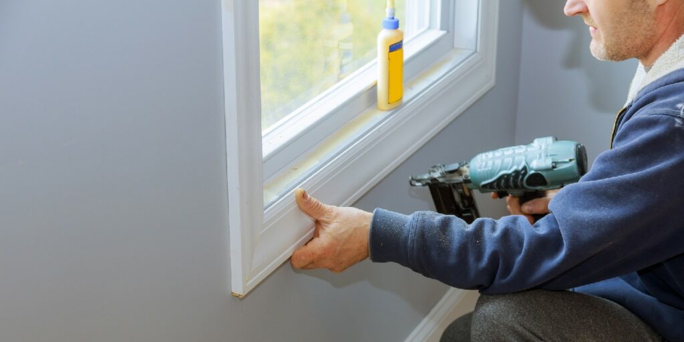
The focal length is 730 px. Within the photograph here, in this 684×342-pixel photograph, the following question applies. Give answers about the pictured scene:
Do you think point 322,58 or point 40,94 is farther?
point 322,58

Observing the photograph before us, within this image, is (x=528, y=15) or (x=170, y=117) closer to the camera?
(x=170, y=117)

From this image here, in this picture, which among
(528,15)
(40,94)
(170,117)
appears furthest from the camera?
(528,15)

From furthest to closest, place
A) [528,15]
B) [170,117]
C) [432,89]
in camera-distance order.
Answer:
[528,15] → [432,89] → [170,117]

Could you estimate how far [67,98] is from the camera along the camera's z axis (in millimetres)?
916

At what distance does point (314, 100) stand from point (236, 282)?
502 millimetres

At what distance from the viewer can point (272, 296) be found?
140cm

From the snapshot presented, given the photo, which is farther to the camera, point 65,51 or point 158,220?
point 158,220

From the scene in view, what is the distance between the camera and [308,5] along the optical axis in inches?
60.5

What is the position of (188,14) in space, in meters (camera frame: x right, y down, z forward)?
(-0.22, -0.22, 1.05)

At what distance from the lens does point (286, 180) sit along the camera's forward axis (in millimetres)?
1405

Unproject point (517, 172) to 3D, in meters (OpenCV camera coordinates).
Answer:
(0.35, 0.00, 1.44)

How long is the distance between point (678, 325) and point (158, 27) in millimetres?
1023

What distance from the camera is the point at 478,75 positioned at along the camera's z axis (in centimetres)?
211

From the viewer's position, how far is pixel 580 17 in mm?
2268

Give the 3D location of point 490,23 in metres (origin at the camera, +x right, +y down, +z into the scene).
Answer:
(0.43, -0.42, 2.11)

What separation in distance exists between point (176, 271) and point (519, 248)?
568 millimetres

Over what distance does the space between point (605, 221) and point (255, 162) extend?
57cm

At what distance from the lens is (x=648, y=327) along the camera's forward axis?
1.34 m

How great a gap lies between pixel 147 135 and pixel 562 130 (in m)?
1.76

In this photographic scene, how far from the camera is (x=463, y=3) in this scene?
6.83ft

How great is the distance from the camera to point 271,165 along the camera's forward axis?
1.42 metres

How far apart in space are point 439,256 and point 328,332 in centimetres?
45
